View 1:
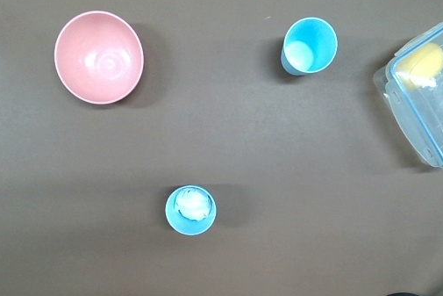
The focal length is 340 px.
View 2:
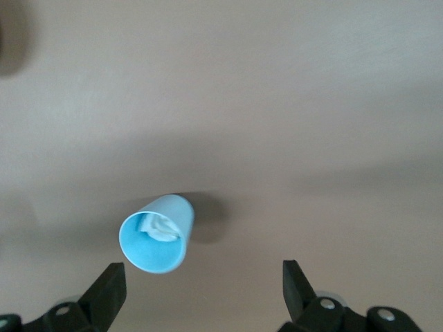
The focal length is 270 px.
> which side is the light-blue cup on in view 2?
left
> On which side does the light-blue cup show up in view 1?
right
